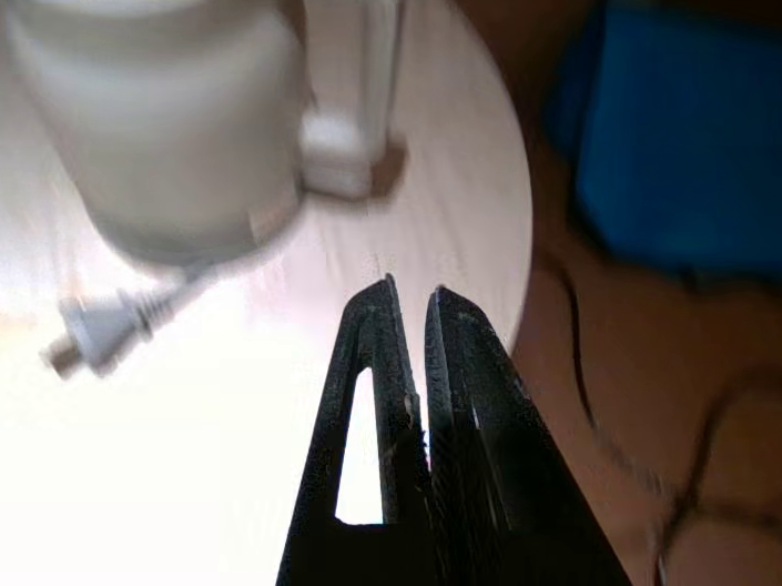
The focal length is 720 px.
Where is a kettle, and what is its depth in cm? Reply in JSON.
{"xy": [156, 47], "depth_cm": 27.6}
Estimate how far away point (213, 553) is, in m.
0.36
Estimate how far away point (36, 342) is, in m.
0.40
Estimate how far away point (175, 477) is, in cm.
37.2
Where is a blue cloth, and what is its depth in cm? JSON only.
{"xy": [699, 117], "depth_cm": 68.5}
